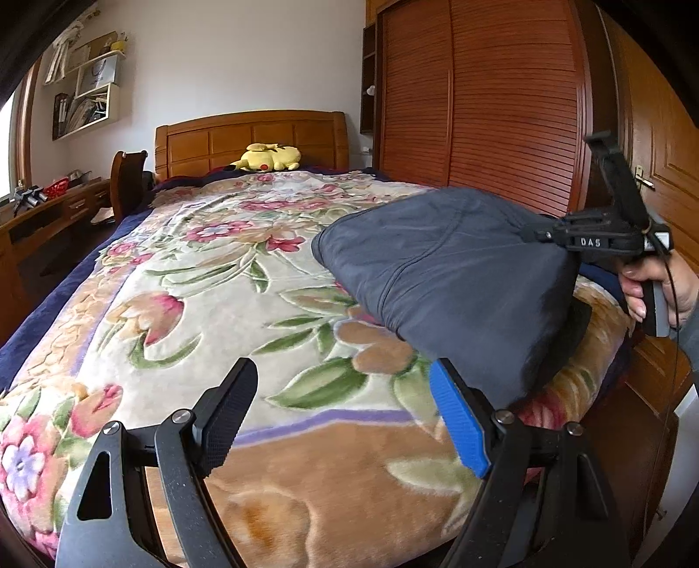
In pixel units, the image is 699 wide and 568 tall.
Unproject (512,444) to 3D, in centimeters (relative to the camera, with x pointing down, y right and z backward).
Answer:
(4.4, 4.9, -5.7)

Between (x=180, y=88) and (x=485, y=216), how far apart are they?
216.9 cm

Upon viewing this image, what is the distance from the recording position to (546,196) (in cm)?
74.4

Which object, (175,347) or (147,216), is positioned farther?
(147,216)

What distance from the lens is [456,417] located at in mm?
83

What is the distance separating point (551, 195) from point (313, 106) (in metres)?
1.792

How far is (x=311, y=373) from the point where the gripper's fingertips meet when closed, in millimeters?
147

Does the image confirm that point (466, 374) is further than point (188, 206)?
No

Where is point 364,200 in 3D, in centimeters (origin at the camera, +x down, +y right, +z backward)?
(-36.4, 8.3, -102.3)

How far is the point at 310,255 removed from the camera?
21.74 inches

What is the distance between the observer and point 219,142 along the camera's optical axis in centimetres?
153.6

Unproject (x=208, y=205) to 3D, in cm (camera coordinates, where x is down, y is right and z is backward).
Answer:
(-37.2, -57.1, -100.6)

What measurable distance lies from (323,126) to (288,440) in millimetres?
2129

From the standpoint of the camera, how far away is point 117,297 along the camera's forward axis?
379mm

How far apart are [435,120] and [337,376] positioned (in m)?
1.418

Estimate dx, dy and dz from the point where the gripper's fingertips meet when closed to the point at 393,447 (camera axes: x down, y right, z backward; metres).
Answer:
(0.085, 0.040, -0.052)

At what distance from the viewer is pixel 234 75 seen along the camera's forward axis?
138.0cm

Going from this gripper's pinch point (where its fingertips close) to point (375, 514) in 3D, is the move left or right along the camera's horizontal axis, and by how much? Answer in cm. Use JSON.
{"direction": "right", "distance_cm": 2.2}

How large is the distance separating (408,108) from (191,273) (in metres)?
1.524

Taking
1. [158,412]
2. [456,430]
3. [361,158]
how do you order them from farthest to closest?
[361,158] → [158,412] → [456,430]

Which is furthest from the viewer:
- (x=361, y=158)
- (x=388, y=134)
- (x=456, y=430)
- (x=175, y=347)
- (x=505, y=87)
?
(x=361, y=158)

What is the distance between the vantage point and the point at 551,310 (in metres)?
0.179

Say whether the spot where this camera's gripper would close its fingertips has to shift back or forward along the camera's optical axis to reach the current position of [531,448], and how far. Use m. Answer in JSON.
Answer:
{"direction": "back", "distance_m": 0.074}

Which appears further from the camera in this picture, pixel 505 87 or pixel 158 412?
pixel 505 87

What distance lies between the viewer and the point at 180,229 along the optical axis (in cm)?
72.2

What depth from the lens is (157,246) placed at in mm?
608

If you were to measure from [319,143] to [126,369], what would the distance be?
2.005 metres
